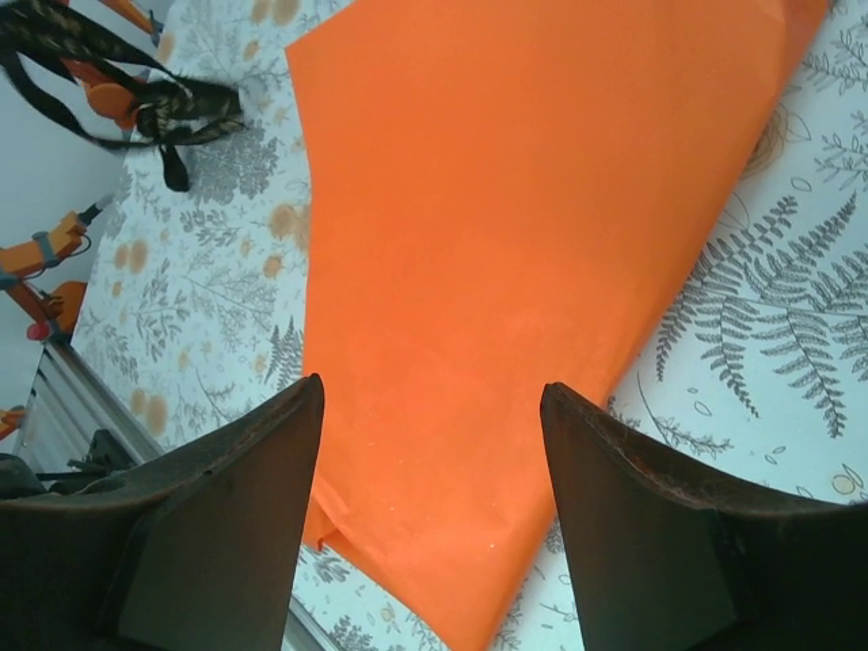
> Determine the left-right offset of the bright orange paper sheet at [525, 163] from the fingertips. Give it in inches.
1.8 in right
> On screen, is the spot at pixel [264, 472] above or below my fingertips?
below
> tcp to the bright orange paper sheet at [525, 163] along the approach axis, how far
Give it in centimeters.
15.9 cm
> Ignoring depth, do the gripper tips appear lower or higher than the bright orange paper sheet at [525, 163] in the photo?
lower
